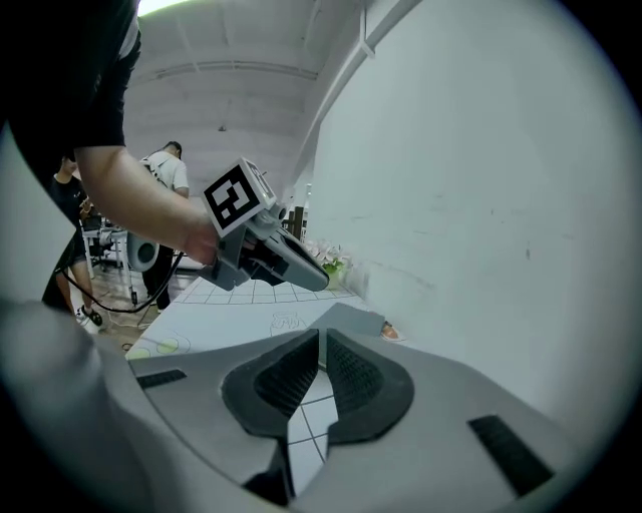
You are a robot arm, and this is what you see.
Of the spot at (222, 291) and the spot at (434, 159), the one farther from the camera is the spot at (222, 291).
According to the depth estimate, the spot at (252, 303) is 41.1cm from the camera.
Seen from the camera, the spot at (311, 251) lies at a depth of 53.4cm.
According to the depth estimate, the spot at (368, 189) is 56.6cm from the camera.
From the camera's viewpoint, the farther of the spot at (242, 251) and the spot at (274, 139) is the spot at (274, 139).
